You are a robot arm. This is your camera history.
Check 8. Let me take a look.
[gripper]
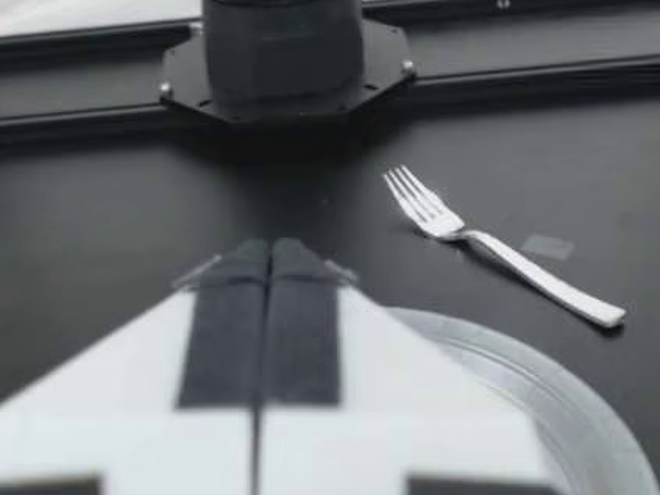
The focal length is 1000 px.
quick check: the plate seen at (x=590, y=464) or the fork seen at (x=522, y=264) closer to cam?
The plate

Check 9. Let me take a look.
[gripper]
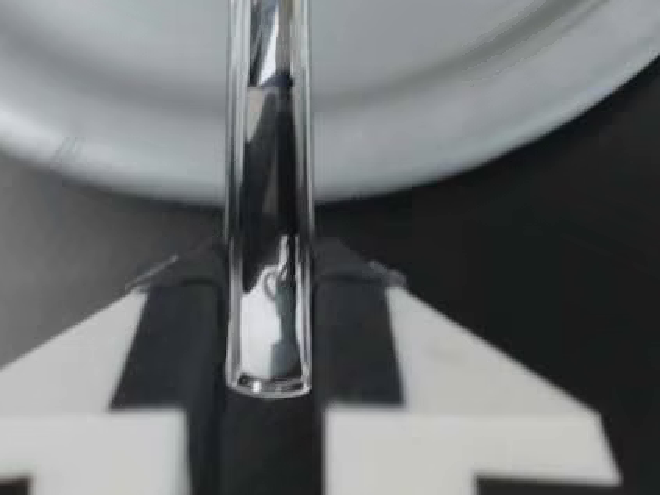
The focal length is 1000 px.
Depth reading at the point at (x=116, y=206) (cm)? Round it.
24cm

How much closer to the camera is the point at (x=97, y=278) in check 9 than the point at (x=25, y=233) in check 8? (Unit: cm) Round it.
46cm

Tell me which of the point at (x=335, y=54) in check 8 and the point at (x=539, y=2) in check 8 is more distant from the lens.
The point at (x=539, y=2) in check 8

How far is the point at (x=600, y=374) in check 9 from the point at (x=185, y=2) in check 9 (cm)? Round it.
13cm

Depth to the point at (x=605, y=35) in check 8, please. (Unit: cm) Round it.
93cm

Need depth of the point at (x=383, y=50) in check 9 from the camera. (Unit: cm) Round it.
23cm

